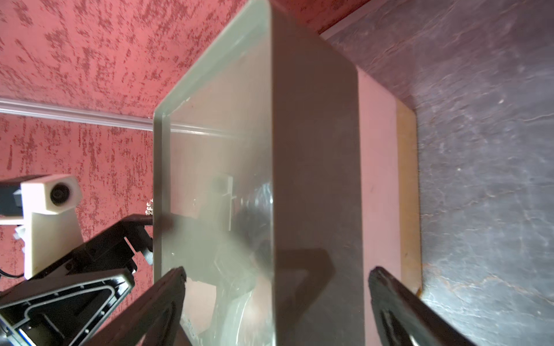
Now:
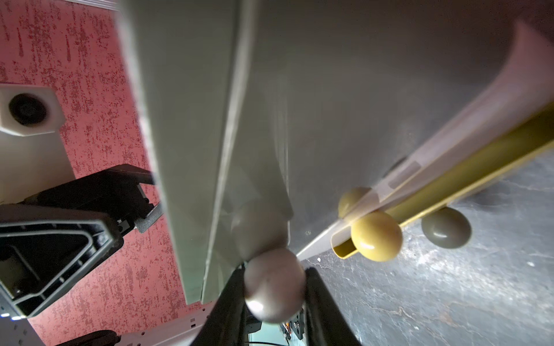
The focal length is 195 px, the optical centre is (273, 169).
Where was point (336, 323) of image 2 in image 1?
on the gripper
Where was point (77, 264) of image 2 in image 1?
moved
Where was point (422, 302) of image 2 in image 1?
out of view
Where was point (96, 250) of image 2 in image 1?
moved
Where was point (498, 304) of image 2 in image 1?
out of view
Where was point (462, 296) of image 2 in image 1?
out of view
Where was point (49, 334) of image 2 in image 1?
out of view
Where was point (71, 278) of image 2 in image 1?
moved
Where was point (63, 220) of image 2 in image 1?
moved
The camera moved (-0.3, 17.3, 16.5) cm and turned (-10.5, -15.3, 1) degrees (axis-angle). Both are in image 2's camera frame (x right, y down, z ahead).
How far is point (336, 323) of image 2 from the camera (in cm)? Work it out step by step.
In image 1: it moves with the camera, so can't triangulate
Depth: about 6.2 cm
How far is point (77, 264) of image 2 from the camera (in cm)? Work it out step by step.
In image 1: it moved, so can't triangulate
Depth: about 11.9 cm
